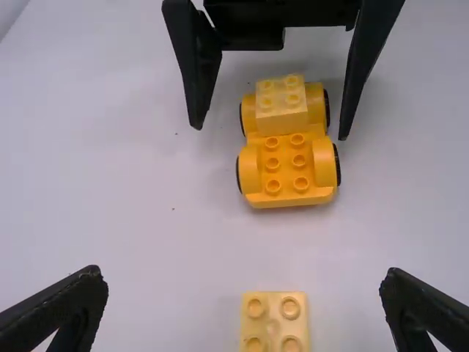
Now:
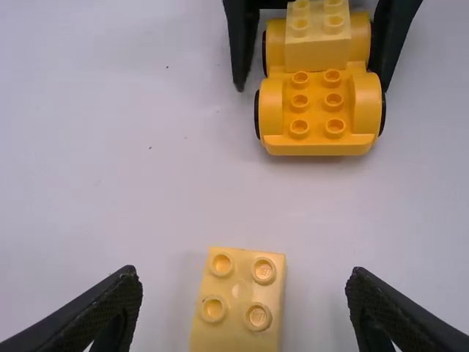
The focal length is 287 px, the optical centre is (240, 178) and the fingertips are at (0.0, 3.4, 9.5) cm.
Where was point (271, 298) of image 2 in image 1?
[300, 330]
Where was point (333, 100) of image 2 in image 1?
[299, 159]
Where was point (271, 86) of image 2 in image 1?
[247, 154]
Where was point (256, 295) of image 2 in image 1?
[287, 329]
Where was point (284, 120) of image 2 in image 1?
[261, 180]
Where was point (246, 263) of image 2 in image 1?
[274, 303]
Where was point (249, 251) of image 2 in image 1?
[275, 292]
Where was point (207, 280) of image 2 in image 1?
[245, 322]
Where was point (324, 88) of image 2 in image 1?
[291, 149]
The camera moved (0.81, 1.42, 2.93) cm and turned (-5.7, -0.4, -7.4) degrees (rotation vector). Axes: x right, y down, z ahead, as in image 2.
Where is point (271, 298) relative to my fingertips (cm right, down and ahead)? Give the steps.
Match in image 1: (300, 330)
Lens distortion: small
Corrected for the turn = (300, 330) rotated by (5.7, 0.4, 7.4) degrees = (282, 302)
Disparity in x = 282 − 271 = 11 px
Pixels from centre = 282 − 240 = 42 px
Depth = (focal length × move right − pixels from centre × move ahead) / disparity = (287 × 0.81 − 42 × 2.93) / 11 = (232.47 − 123.06) / 11 = 109.41 / 11 = 9.9 cm
Right of the camera = (x − centre x) × depth / focal length = (271 − 240) × 9.9 / 287 = 1.1 cm
Down from the camera = (y − centre y) × depth / focal length = (298 − 178) × 9.9 / 287 = 4.1 cm
Offset = (right, down, depth) − fingertips = (1.1, 4.1, 9.9) − (0.0, 3.4, 9.5) = (1.1, 0.7, 0.4) cm
If I closed now, would that point be between the fingertips? yes
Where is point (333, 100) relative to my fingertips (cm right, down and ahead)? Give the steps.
Match in image 1: (299, 159)
Lens distortion: small
Corrected for the turn = (299, 159) rotated by (5.7, 0.4, 7.4) degrees = (306, 138)
Disparity in y = 138 − 100 = 38 px
Pixels from centre = 138 − 178 = -40 px
Depth = (focal length × move down − pixels from centre × move ahead) / disparity = (287 × 1.42 − (-40) × 2.93) / 38 = (407.54 − (-117.2)) / 38 = 524.74 / 38 = 13.8 cm
Right of the camera = (x − centre x) × depth / focal length = (333 − 240) × 13.8 / 287 = 4.5 cm
Down from the camera = (y − centre y) × depth / focal length = (100 − 178) × 13.8 / 287 = -3.8 cm
Offset = (right, down, depth) − fingertips = (4.5, -3.8, 13.8) − (0.0, 3.4, 9.5) = (4.5, -7.2, 4.3) cm
If I closed now, would that point be between the fingertips? no
